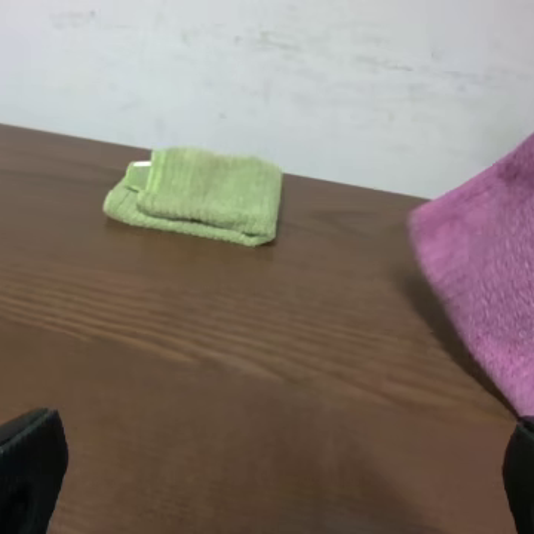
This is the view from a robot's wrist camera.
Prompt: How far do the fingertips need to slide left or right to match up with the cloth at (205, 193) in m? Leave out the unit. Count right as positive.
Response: -0.078

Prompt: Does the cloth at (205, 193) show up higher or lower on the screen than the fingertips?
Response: higher

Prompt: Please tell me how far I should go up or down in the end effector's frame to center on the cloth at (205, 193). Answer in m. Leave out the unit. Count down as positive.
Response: 0.074

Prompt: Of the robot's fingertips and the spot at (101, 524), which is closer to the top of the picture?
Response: the robot's fingertips

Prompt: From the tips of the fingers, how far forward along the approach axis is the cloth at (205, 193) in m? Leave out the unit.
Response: 0.395

